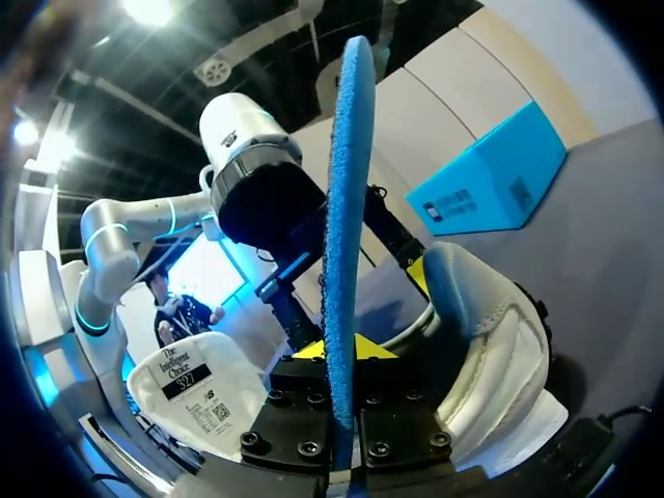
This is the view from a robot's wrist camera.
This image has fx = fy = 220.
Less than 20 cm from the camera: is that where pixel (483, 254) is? No
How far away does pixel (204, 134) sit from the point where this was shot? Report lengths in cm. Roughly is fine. 20 cm
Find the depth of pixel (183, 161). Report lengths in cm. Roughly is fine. 328 cm
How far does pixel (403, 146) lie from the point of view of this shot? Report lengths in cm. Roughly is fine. 171 cm
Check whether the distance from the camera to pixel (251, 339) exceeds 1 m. Yes
